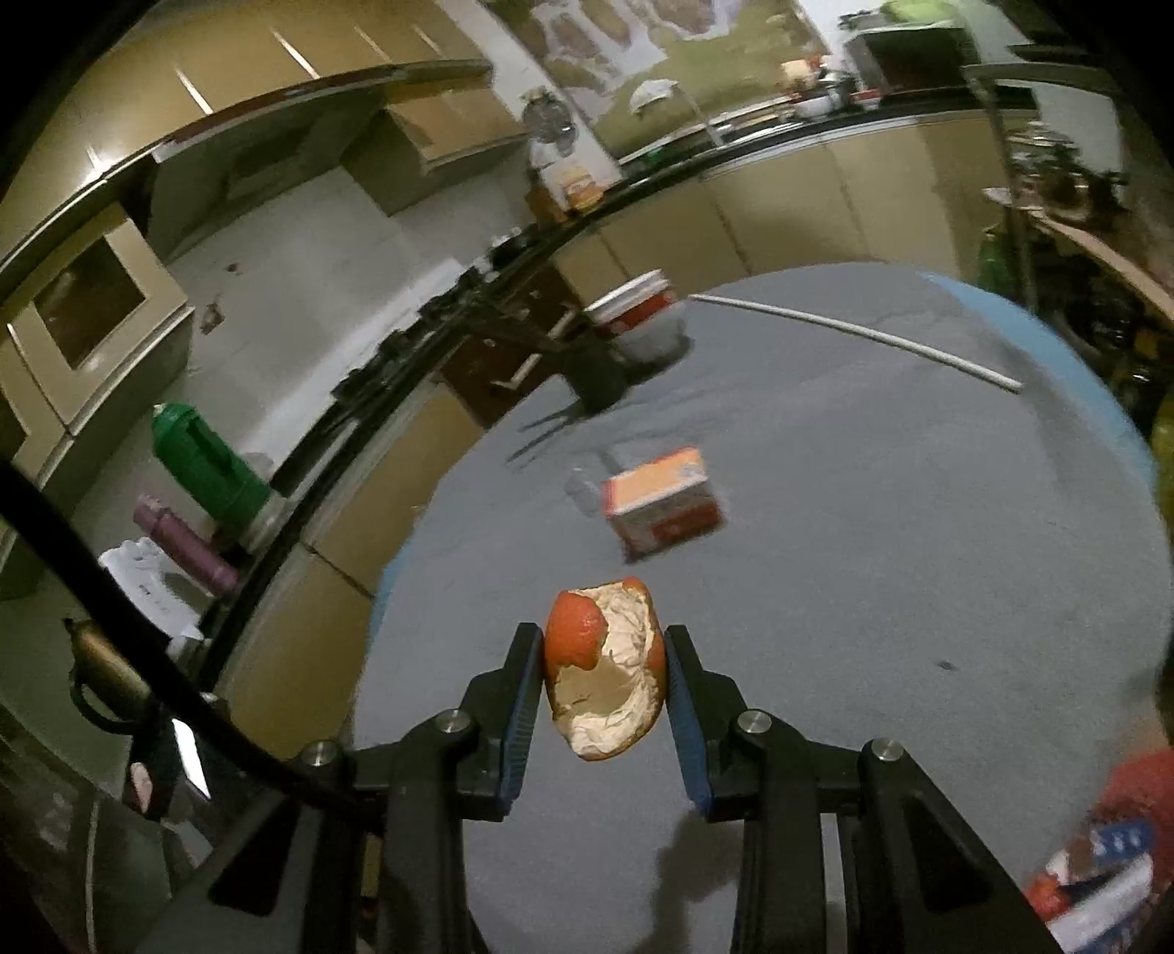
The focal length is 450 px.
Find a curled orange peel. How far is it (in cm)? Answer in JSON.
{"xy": [606, 679], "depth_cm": 10.4}
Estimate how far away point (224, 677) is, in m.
0.46
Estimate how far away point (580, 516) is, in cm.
44.9
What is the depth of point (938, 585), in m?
0.20
